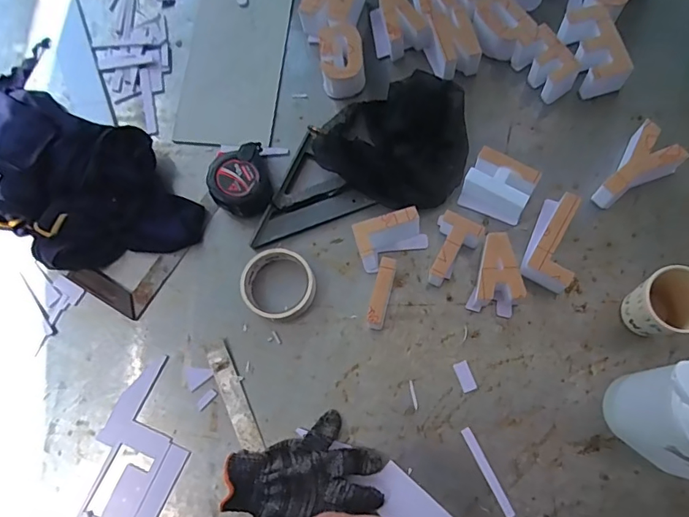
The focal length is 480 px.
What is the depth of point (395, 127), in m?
0.610
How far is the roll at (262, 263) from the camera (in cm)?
59.6
